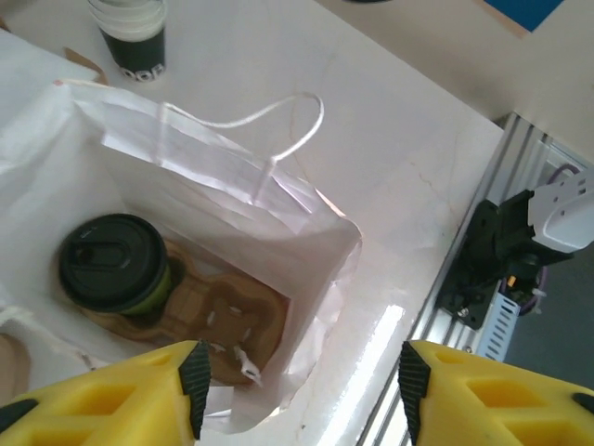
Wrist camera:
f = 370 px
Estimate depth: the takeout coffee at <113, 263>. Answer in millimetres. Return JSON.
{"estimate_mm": 308}
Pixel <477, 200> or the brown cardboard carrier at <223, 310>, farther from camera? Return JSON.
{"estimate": "pixel <477, 200>"}
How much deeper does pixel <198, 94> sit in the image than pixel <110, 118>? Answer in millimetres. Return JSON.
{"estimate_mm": 297}
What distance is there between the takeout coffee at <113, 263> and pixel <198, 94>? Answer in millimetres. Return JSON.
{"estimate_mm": 315}
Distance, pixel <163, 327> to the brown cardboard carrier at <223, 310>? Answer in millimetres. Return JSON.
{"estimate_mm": 72}
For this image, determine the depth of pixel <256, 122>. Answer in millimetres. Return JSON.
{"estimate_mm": 537}
